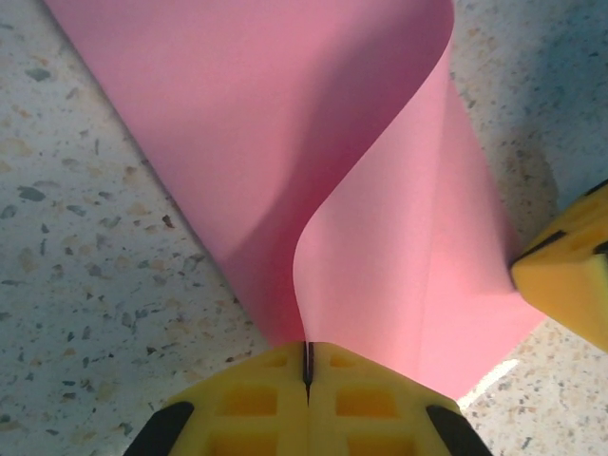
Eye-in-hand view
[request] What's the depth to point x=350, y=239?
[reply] roughly 104 millimetres
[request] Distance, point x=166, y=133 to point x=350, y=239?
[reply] roughly 55 millimetres
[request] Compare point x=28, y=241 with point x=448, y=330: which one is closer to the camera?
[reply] point x=28, y=241
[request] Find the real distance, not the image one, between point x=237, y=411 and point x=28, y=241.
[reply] roughly 60 millimetres
